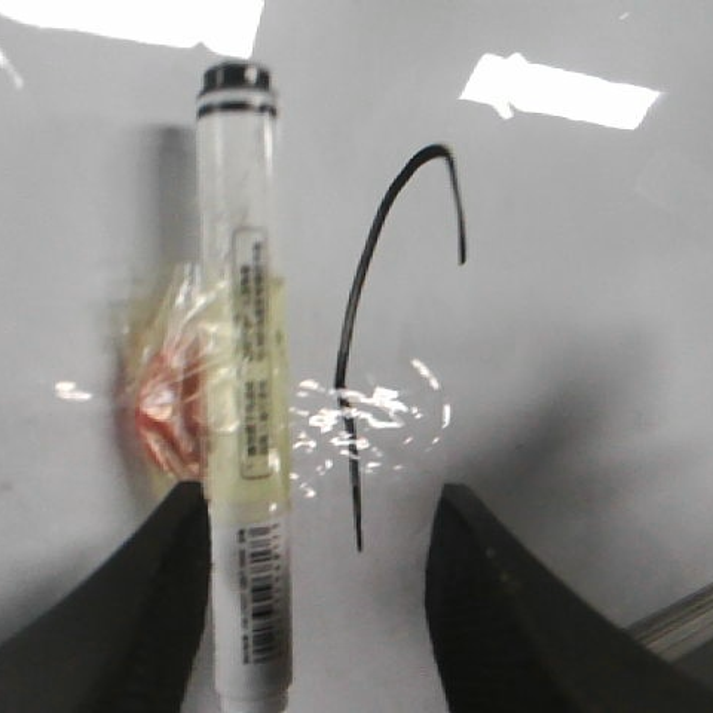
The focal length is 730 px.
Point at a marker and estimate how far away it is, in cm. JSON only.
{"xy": [241, 327], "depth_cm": 11.7}
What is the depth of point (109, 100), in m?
0.133
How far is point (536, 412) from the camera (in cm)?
21.1
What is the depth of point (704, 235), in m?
0.260
